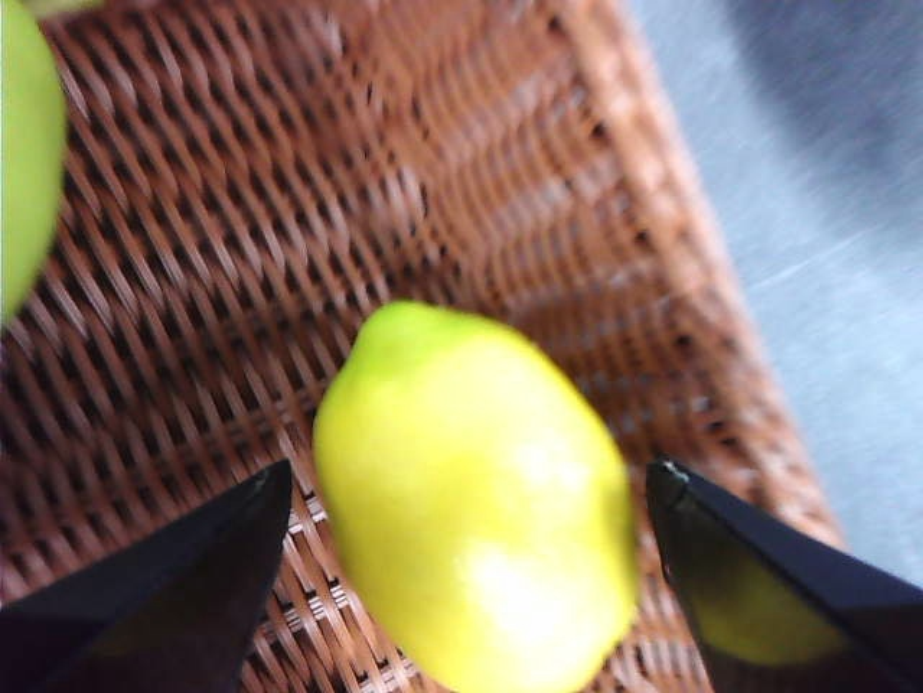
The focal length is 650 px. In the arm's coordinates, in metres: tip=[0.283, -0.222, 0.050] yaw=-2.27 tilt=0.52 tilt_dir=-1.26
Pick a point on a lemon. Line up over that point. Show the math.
Lemon: pixel (476, 491)
Spot straight below the gripper: (472, 479)
Error right in the picture ≈ -0.006 m
Error up in the picture ≈ 0.001 m
Picture right, in the arm's axes = (cos(yaw), sin(yaw)) = (cos(-2.27), sin(-2.27)) = (-0.644, -0.765)
Picture up, in the arm's axes = (-sin(yaw), cos(yaw)) = (0.765, -0.644)
Move = error right · picture right + error up · picture up = -0.006 · (-0.644, -0.765) + 0.001 · (0.765, -0.644) = (0.005, 0.004) m
Goal = tip + move = (0.283, -0.222) + (0.005, 0.004) = (0.288, -0.218) m
Length of the move = √(0.005² + 0.004²) = 0.006 m
Lined up to begin with (within 0.02 m)? 0.006 < 0.02, so yes
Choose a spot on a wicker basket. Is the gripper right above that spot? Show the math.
Wicker basket: pixel (286, 165)
Spot straight below the gripper: (472, 479)
Error right in the picture ≈ -0.036 m
Error up in the picture ≈ 0.071 m
Picture right, in the arm's axes = (cos(yaw), sin(yaw)) = (cos(-2.27), sin(-2.27)) = (-0.644, -0.765)
Picture up, in the arm's axes = (-sin(yaw), cos(yaw)) = (0.765, -0.644)
Move = error right · picture right + error up · picture up = -0.036 · (-0.644, -0.765) + 0.071 · (0.765, -0.644) = (0.077, -0.018) m
Goal = tip + move = (0.283, -0.222) + (0.077, -0.018) = (0.360, -0.240) m
Length of the move = √(0.077² + (-0.018)²) = 0.079 m
Lined up (within 0.02 m)? 0.079 ≥ 0.02, so no
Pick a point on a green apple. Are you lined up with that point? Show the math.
Green apple: pixel (33, 97)
Spot straight below the gripper: (472, 479)
Error right in the picture ≈ -0.074 m
Error up in the picture ≈ 0.063 m
Picture right, in the arm's axes = (cos(yaw), sin(yaw)) = (cos(-2.27), sin(-2.27)) = (-0.644, -0.765)
Picture up, in the arm's axes = (-sin(yaw), cos(yaw)) = (0.765, -0.644)
Move = error right · picture right + error up · picture up = -0.074 · (-0.644, -0.765) + 0.063 · (0.765, -0.644) = (0.096, 0.016) m
Goal = tip + move = (0.283, -0.222) + (0.096, 0.016) = (0.379, -0.206) m
Length of the move = √(0.096² + 0.016²) = 0.097 m
Lined up (within 0.02 m)? 0.097 ≥ 0.02, so no
